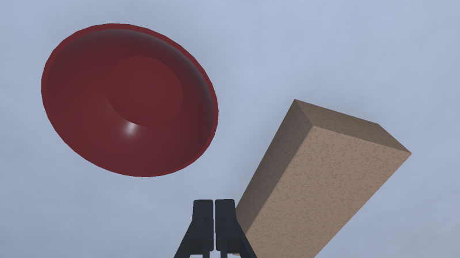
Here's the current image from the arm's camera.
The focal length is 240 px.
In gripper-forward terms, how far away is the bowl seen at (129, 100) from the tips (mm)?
91mm
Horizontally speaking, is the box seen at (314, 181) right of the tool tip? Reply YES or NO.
YES
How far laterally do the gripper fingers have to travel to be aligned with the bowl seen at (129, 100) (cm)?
left 6.6cm
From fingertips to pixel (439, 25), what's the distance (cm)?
20.0cm
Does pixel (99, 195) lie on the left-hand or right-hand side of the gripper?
left
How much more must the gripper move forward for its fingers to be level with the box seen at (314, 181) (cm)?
5.1cm
